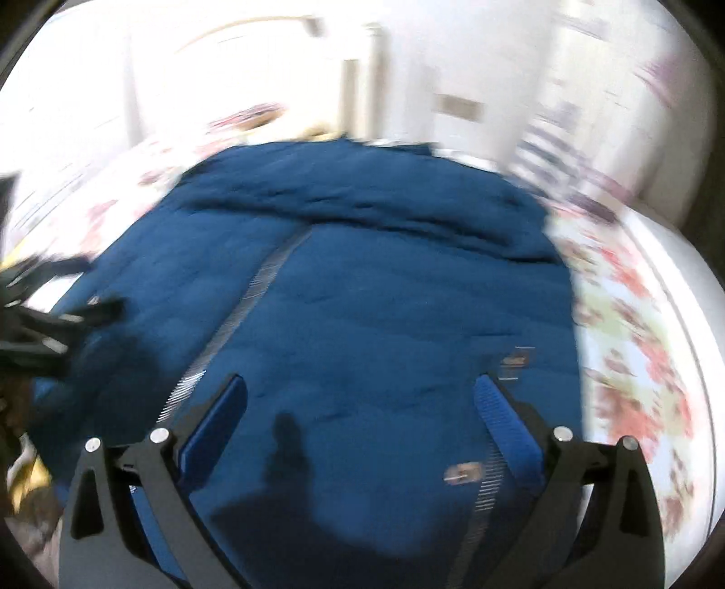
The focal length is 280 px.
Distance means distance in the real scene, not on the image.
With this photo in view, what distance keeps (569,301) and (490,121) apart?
1.041 m

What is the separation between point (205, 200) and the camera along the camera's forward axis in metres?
0.272

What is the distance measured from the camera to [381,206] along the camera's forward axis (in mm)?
252

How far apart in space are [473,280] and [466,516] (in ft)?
0.521

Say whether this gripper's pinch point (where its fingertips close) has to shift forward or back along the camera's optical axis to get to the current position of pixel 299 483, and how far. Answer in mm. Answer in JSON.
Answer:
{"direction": "back", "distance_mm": 25}

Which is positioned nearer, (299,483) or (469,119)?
(299,483)

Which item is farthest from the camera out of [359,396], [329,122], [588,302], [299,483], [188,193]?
[329,122]

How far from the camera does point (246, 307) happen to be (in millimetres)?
173

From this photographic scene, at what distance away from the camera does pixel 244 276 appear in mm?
193

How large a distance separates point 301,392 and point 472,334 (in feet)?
0.356

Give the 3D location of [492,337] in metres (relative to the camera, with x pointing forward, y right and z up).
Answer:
(0.165, 0.082, -0.026)

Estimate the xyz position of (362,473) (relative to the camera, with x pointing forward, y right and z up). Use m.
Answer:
(0.109, -0.001, -0.081)

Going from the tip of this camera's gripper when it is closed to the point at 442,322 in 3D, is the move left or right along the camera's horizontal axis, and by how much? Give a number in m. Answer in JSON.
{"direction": "right", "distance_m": 0.048}

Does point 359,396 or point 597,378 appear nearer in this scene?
point 359,396

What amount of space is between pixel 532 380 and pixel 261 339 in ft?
0.551

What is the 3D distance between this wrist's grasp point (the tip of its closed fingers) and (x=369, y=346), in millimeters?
29

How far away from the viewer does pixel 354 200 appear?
10.06 inches

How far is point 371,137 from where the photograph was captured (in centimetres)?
106.6

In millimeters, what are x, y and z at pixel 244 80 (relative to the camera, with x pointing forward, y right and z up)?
(954, -583, 1046)

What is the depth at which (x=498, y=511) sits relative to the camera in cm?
9.4

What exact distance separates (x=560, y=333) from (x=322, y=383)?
17.2cm

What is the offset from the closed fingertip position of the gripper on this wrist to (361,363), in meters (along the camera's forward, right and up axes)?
(0.020, -0.003, 0.000)

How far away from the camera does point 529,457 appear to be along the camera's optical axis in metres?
0.061

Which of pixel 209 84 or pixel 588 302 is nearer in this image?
pixel 588 302

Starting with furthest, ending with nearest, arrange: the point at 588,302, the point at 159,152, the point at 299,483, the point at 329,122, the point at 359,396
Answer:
the point at 329,122 > the point at 159,152 > the point at 588,302 > the point at 359,396 > the point at 299,483

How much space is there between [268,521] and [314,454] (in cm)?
4.2

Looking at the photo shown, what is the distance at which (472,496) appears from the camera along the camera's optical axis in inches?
3.96
